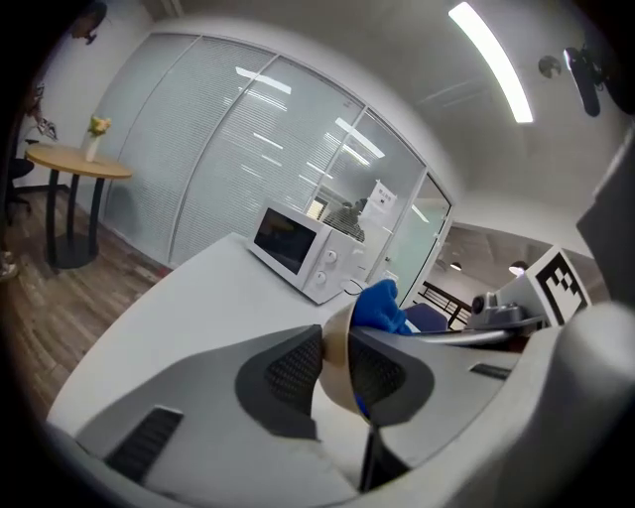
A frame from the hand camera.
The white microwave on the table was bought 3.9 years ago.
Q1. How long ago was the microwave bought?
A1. The microwave was bought 3.9 years ago.

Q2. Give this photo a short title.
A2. Robot gripper at a white table

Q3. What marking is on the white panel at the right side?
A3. A black and white square marker

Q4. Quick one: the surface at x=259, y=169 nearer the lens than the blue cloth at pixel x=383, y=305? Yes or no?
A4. No

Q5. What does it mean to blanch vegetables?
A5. Boil briefly, then cool in ice water

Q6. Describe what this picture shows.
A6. A gripper holds a tan container over a white table with a white microwave on it, in a room with glass partitions and a round wooden table.

